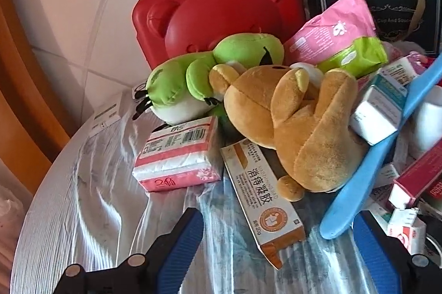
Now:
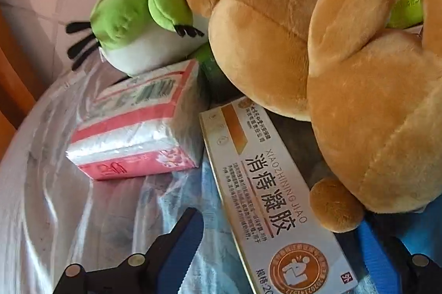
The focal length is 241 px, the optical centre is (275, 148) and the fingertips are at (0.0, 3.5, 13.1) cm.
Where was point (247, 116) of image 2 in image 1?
[248, 149]
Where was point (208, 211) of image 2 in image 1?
[228, 201]
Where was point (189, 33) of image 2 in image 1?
[213, 102]
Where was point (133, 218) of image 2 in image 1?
[181, 209]
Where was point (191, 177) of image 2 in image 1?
[216, 185]
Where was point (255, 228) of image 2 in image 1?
[252, 202]
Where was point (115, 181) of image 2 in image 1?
[165, 191]
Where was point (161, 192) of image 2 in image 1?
[199, 194]
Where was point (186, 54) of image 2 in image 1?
[207, 110]
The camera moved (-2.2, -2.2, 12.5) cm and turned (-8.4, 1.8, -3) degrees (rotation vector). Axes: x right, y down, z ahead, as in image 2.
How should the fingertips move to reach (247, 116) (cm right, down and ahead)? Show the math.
Same point in image 1: (248, 149)
Lens distortion: small
With the camera's turn undone = (248, 149) rotated by (8.4, -1.8, 3) degrees = (241, 112)
Disparity in x = 241 − 247 = -6 px, too small to triangulate
Estimated depth ≈ 15.9 cm
Right of the camera = (x − centre x) × depth ÷ focal length = (247 − 275) × 15.9 ÷ 241 = -1.8 cm
Down from the camera = (y − centre y) × depth ÷ focal length = (116 − 148) × 15.9 ÷ 241 = -2.1 cm
From the fingertips = (right, down, depth) − fingertips = (-1.8, -2.1, 15.9) − (0.0, 3.5, 13.1) = (-1.8, -5.6, 2.8) cm
Between the fingers? no
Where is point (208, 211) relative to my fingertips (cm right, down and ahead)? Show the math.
Same point in image 1: (228, 201)
Lens distortion: small
With the camera's turn undone = (228, 201) rotated by (8.4, -1.8, 3) degrees = (219, 162)
Disparity in y = 162 − 211 = -49 px
Pixels from centre = 162 − 148 = 14 px
Depth = (focal length × move down − pixels from centre × move ahead) ÷ disparity = (241 × (-2.2) − 14 × 12.5) ÷ (-49) = (-530.2 − 175) ÷ (-49) = -705.2 ÷ (-49) = 14.4 cm
Right of the camera ≈ -4.2 cm
Down from the camera ≈ 4.0 cm
From the fingertips = (right, down, depth) − fingertips = (-4.2, 4.0, 14.4) − (0.0, 3.5, 13.1) = (-4.2, 0.5, 1.3) cm
Between the fingers? maybe
